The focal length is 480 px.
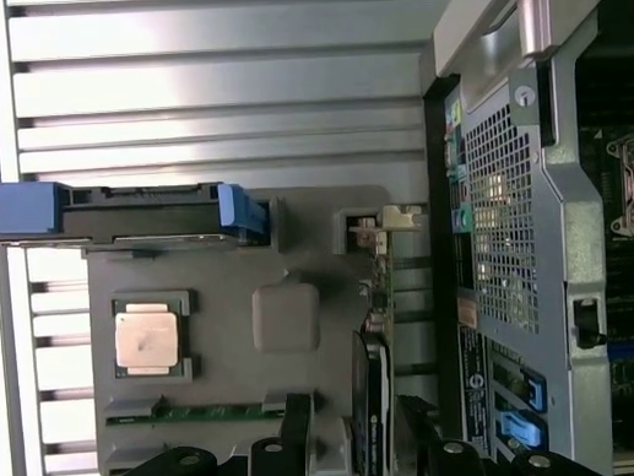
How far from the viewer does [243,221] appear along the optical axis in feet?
0.669

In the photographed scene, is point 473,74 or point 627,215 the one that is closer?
point 473,74

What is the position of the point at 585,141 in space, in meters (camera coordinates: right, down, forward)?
(0.191, -0.069, 0.338)

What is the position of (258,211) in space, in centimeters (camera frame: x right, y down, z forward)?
(-3.3, -1.5, 27.4)

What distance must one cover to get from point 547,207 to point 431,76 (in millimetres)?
156

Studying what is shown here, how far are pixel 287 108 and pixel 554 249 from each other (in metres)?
0.229

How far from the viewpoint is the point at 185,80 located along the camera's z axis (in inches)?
14.27

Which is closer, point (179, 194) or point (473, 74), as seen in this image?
point (179, 194)

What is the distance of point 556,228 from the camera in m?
0.192

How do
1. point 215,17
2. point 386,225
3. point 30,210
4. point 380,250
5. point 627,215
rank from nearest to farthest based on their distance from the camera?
point 30,210, point 386,225, point 380,250, point 627,215, point 215,17

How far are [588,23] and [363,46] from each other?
0.184 meters

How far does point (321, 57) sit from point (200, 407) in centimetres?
27.1

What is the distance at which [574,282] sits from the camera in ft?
0.613

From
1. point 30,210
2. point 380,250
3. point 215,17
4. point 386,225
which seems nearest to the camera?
point 30,210

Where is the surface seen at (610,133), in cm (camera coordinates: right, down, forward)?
(20.8, -7.5, 33.7)

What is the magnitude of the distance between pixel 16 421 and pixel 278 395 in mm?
202

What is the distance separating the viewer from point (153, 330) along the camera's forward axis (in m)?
0.335

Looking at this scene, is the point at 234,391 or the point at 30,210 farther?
the point at 234,391

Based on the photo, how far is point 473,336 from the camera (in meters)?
0.337

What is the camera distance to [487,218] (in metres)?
0.273

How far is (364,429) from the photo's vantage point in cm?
28.3

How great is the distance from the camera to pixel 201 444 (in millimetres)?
348

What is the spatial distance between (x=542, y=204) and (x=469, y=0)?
0.107m
